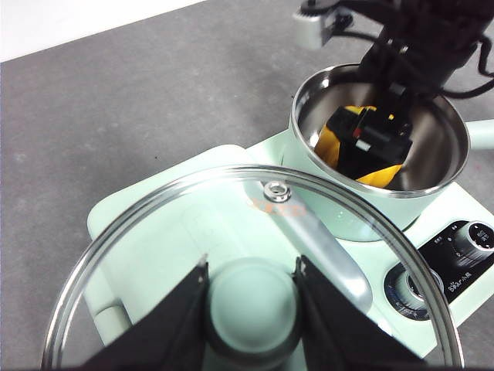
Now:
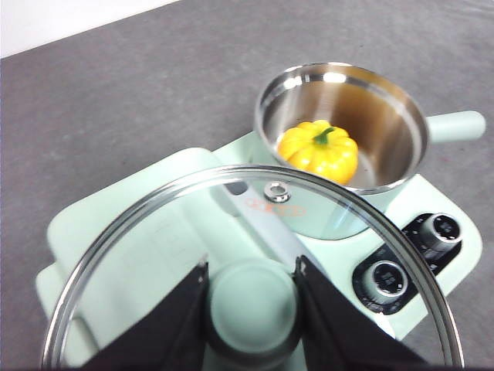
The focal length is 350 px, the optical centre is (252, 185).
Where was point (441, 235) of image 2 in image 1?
[477, 243]
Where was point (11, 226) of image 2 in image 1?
[47, 214]
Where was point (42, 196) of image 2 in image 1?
[77, 187]
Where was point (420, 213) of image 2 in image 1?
[455, 220]
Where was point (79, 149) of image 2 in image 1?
[112, 142]
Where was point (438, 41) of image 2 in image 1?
hidden
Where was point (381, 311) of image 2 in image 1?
[414, 317]
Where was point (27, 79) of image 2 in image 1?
[63, 71]
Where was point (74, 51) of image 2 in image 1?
[108, 46]
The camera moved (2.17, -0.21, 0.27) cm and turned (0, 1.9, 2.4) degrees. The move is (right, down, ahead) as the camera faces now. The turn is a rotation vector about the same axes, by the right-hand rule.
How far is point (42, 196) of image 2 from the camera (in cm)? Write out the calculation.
Same point in image 1: (77, 187)
Lens distortion: small
Without the rotation = (77, 187) rotated by (0, -1.9, -2.4) degrees = (62, 195)
Disparity in x = 62 - 42 = 20 px
Pixels from centre = 62 - 252 = -190 px
Depth = (focal length * move right - pixels from centre * move ahead) / disparity = (350 * 2.17 - (-190) * 0.27) / 20 = (759.5 - (-51.3)) / 20 = 810.8 / 20 = 40.5 cm
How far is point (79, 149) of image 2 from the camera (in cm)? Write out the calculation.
Same point in image 1: (112, 142)
Lens distortion: small
Without the rotation = (112, 142) rotated by (0, -1.9, -2.4) degrees = (97, 148)
Disparity in x = 97 - 79 = 18 px
Pixels from centre = 97 - 252 = -155 px
Depth = (focal length * move right - pixels from centre * move ahead) / disparity = (350 * 2.17 - (-155) * 0.27) / 18 = (759.5 - (-41.85)) / 18 = 801.35 / 18 = 44.5 cm
